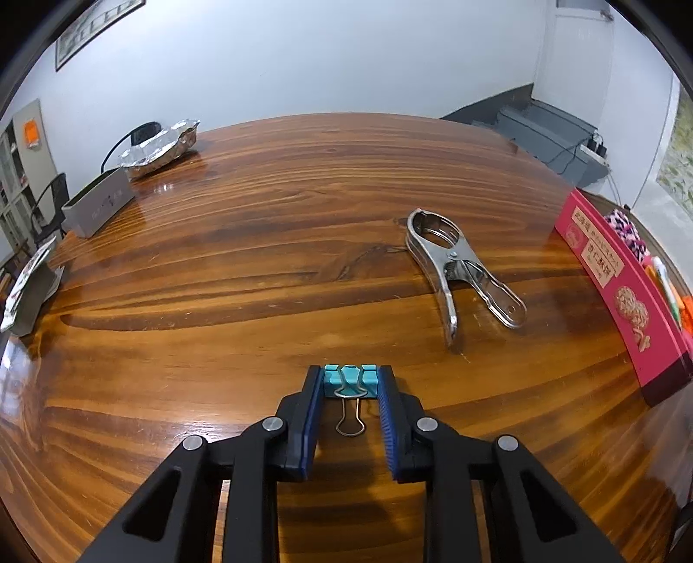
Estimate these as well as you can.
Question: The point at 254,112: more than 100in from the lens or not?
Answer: No

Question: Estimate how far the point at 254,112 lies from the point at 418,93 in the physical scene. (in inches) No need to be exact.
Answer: Approx. 42in

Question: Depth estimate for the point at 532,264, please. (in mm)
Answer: Approx. 193mm

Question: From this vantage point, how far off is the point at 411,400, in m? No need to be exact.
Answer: Approx. 0.09m

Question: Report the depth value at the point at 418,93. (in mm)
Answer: Approx. 1284mm

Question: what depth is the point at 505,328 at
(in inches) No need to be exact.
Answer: Approx. 6in

